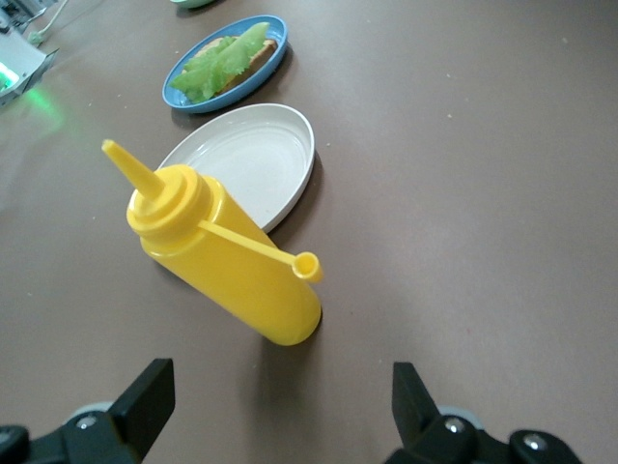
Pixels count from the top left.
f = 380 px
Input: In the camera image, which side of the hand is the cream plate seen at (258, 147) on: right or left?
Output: Left
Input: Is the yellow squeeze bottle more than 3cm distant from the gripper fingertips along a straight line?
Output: Yes
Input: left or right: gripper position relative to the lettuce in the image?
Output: Right
